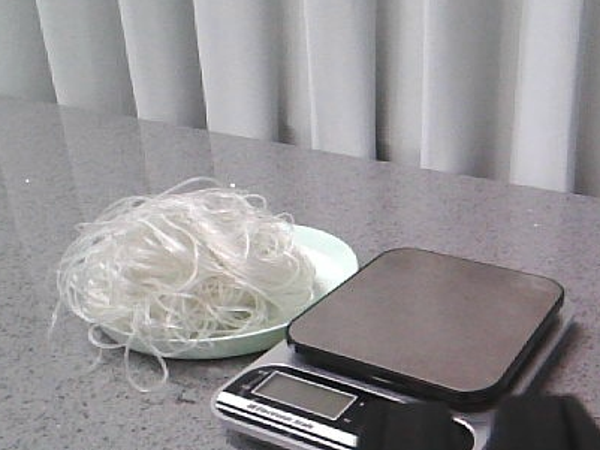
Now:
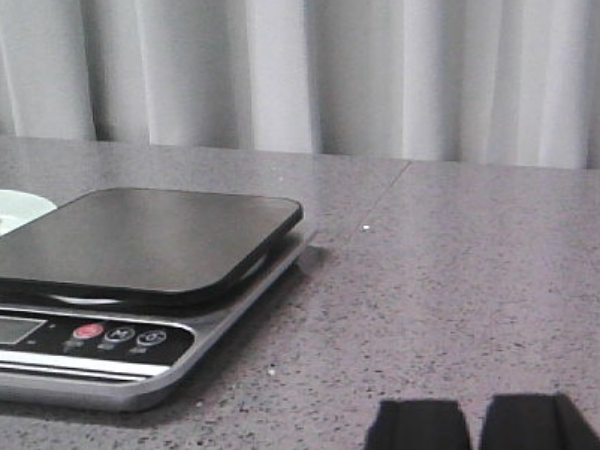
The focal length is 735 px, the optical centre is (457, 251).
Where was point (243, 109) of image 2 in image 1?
[504, 140]
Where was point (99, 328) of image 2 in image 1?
hidden
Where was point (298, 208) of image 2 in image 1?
[561, 293]
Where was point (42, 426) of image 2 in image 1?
out of view
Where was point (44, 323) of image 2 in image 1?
[355, 399]
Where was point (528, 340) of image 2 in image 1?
out of view
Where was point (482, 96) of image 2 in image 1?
out of view
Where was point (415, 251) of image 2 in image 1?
out of view
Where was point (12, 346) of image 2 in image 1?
[333, 422]
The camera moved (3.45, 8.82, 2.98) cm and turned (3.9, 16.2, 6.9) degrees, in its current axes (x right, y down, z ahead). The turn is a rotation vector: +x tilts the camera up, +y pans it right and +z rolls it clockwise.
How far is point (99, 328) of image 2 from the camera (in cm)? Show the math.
Same point in image 1: hidden, so can't triangulate
Depth ≈ 33.5 cm
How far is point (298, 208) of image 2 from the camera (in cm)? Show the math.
Same point in image 1: (561, 293)
Lens distortion: small
With the camera's turn undone = (561, 293) rotated by (-3.9, -16.2, -6.9) degrees = (360, 343)
Shift in y = 343 - 208 = 135 px
Pixels from centre = 343 - 251 = 92 px
Depth = (focal length · move down - pixels from centre · move ahead) / shift = (735 · 8.82 - 92 · 2.98) / 135 = (6482.7 - 274.16) / 135 = 6208.54 / 135 = 46.0 cm
